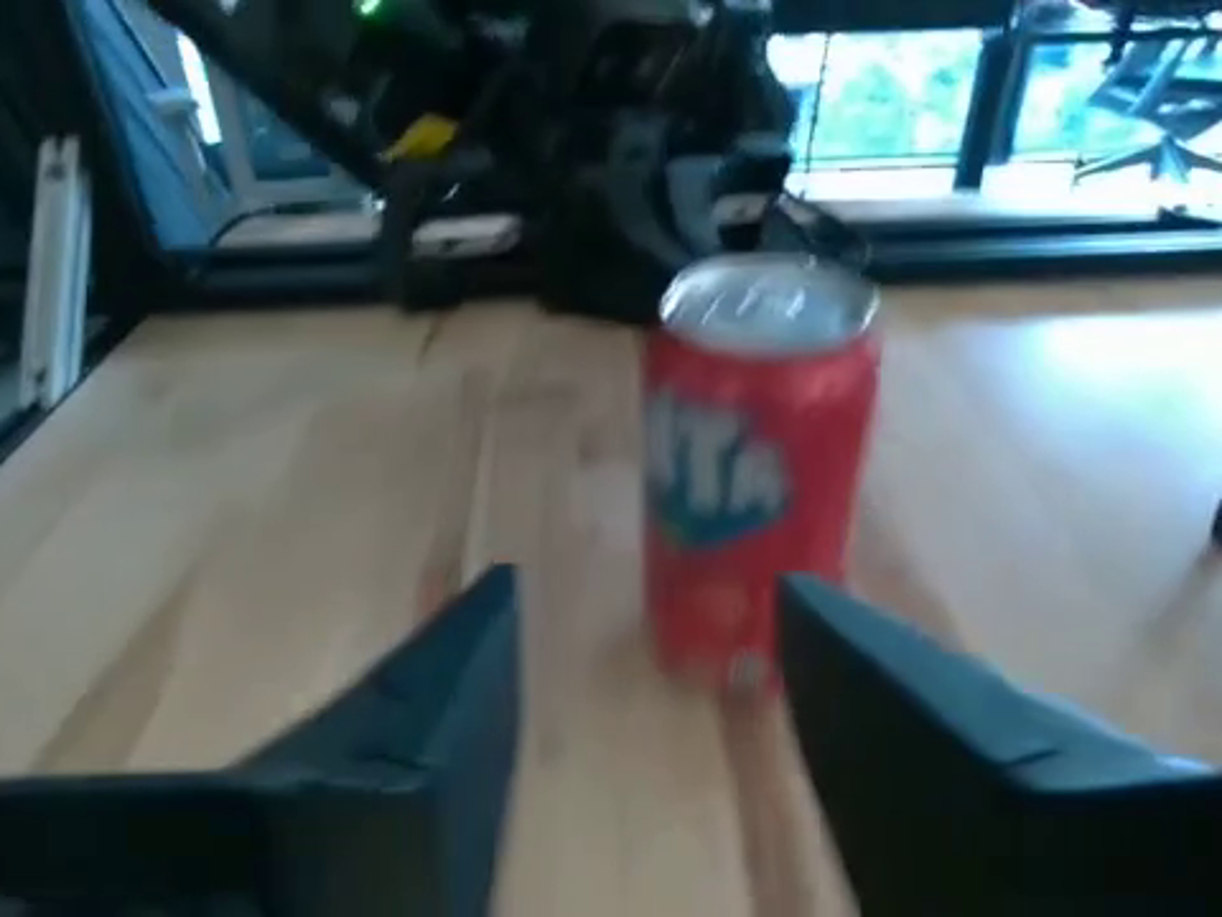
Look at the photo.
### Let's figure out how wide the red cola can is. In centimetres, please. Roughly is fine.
Approx. 6 centimetres

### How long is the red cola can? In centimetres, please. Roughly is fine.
Approx. 13 centimetres

